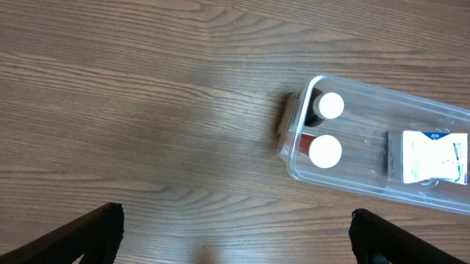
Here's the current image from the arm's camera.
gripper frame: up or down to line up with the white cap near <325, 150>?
down
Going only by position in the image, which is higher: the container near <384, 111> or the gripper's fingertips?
the container near <384, 111>
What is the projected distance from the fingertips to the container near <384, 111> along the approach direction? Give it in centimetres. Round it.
30 centimetres
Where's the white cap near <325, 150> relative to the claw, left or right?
right
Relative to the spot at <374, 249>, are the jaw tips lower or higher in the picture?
higher
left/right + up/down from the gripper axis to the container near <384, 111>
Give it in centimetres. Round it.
right 25 centimetres / down 7 centimetres
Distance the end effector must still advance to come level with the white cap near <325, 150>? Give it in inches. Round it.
6 inches
